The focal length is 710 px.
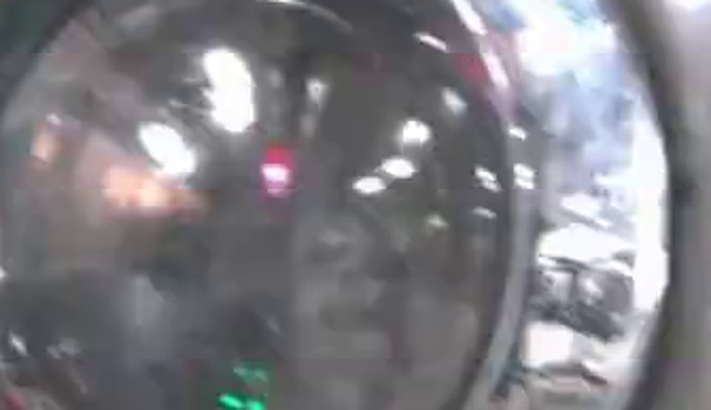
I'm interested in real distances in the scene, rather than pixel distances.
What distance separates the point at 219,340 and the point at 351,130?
167 mm

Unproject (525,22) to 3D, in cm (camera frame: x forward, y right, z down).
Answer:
(39.9, 8.7, -9.5)

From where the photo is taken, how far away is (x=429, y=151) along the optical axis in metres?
0.42

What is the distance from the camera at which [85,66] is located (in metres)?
0.50

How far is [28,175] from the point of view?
1.668 ft

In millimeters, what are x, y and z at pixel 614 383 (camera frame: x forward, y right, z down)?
(380, 134, 94)

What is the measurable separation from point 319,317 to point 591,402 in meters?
0.17

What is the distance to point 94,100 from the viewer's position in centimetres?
50.1

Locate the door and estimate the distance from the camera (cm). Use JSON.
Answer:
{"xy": [251, 202], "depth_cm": 47.2}

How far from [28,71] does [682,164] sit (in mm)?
430

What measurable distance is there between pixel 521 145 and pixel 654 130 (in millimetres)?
66

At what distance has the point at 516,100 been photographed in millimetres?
394

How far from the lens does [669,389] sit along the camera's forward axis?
15.13 inches

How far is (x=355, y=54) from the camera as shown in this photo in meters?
0.45

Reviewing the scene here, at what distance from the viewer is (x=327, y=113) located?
45.5 cm
